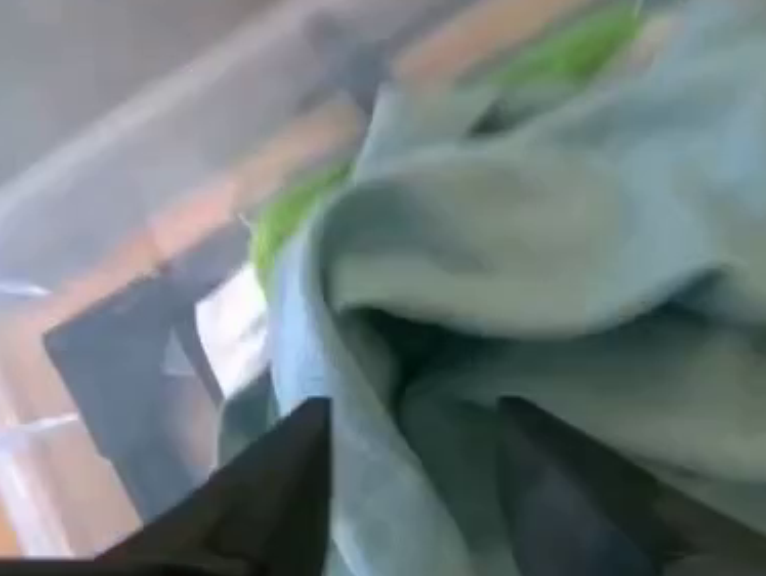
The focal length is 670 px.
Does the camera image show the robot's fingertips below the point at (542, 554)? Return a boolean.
False.

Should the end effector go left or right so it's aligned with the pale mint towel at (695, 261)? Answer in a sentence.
Horizontally, the pale mint towel at (695, 261) is offset from the gripper to the right.

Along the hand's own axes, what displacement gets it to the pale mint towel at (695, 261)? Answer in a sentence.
Using the gripper's own axes, the move from the fingertips to the pale mint towel at (695, 261) is 0.049 m right, 0.025 m up and 0.017 m forward.

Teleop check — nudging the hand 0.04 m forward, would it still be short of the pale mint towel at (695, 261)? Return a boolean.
False

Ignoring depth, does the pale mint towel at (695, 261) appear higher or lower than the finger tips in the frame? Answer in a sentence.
In the frame, the pale mint towel at (695, 261) appears higher than the finger tips.

